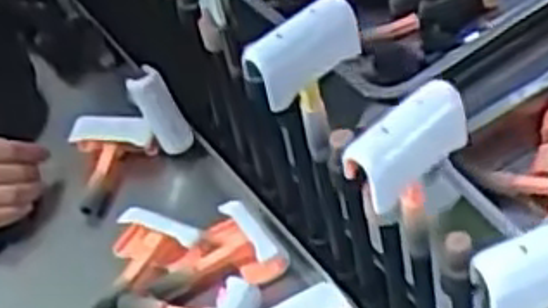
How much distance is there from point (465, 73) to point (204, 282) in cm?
35.3

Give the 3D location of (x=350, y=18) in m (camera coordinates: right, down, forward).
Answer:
(0.048, -0.084, 0.656)

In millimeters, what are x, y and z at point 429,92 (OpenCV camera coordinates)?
(87, -34, 585)

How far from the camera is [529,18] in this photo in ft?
3.38

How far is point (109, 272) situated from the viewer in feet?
2.96

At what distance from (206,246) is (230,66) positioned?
6.15 inches

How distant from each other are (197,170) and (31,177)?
149mm

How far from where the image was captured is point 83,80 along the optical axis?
1117mm

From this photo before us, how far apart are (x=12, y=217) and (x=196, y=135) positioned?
17.6cm

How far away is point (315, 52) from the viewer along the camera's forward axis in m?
0.66

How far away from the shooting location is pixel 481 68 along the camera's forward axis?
1.04 meters

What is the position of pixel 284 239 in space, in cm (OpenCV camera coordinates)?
(0.9, 7.1, 87.2)

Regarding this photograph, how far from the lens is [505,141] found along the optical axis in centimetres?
94.2

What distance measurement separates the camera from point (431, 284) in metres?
0.77

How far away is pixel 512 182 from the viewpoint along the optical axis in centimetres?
88.6

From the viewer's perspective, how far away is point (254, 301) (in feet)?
2.69

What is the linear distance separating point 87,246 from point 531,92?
413mm

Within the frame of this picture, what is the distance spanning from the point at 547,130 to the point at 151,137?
36.3 cm
